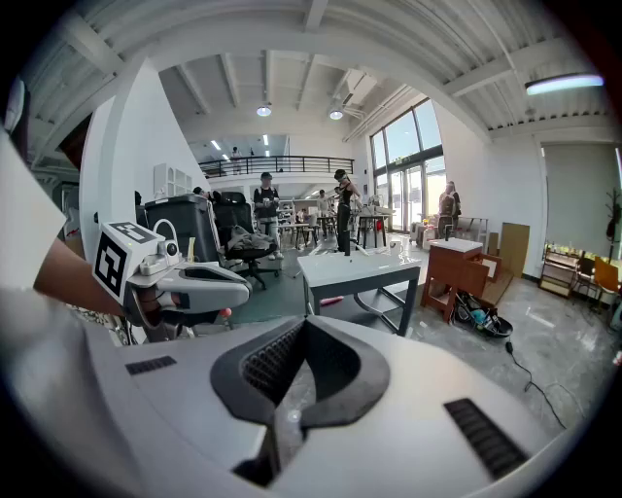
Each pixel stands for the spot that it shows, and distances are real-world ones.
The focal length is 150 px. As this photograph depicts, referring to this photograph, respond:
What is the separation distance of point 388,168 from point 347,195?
4.160m

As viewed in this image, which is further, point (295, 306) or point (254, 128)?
point (254, 128)

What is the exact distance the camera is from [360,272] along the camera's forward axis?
2.259ft

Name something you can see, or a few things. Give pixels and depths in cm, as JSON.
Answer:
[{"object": "railed gallery", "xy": [261, 164], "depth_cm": 614.3}]

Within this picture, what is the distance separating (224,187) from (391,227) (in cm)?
723.9

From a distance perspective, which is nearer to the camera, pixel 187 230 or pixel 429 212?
pixel 187 230

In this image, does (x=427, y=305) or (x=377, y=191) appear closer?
(x=427, y=305)

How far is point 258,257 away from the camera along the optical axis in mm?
1507

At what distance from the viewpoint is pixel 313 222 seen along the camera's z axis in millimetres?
3638

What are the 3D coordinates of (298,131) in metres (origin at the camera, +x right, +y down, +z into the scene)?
(-0.429, -5.325, 5.914)

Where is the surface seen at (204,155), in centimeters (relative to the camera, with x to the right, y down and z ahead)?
(-510.6, -444.0, 570.4)

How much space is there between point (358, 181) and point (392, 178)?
1.959 meters

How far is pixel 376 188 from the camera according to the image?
19.449ft

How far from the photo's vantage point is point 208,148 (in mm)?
5599

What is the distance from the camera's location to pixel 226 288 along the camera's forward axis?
0.147 metres

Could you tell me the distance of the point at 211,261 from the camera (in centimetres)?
129.8

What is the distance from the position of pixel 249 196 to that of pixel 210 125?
394.6cm

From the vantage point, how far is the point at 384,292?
1141 millimetres
